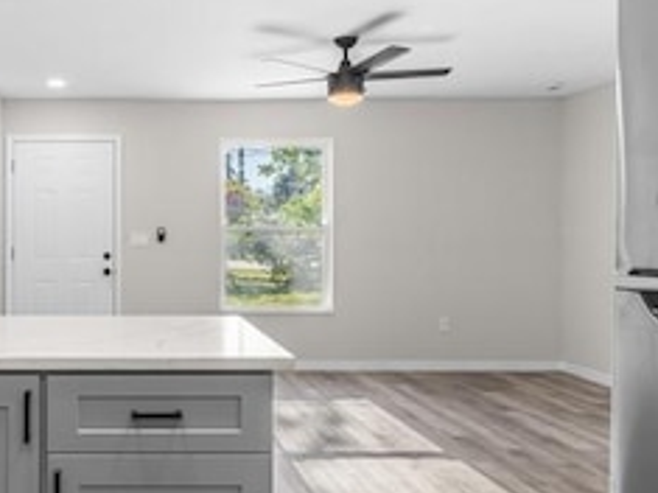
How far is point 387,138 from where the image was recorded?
849 cm

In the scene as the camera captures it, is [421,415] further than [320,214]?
No

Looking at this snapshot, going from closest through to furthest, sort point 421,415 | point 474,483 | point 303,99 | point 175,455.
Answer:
point 175,455 → point 474,483 → point 421,415 → point 303,99

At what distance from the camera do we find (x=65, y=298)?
7.94 meters

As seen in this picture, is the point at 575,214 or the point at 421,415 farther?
the point at 575,214

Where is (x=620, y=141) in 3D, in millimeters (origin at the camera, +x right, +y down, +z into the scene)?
(306, -117, 1102)

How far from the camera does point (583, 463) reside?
525 cm

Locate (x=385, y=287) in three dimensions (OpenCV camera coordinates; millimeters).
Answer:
(445, 359, 8577)

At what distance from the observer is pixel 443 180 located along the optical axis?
8.66 meters

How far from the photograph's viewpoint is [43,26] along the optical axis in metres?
5.14

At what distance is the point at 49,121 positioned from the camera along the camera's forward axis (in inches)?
309

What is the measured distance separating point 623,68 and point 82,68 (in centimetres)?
588

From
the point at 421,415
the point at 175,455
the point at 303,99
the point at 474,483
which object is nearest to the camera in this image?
the point at 175,455

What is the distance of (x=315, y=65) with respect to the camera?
6.66m

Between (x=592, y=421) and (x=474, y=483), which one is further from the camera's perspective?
(x=592, y=421)

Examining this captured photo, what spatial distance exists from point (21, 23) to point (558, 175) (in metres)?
5.40

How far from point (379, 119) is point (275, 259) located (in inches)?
61.5

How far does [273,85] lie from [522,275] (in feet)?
9.84

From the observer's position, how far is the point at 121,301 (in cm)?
805

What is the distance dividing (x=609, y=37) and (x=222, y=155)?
3391 millimetres

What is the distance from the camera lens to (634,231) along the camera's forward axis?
3.53 ft

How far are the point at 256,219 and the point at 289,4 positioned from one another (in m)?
3.67

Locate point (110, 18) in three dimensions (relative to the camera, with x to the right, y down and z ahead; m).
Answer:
(-1.24, -1.31, 5.02)
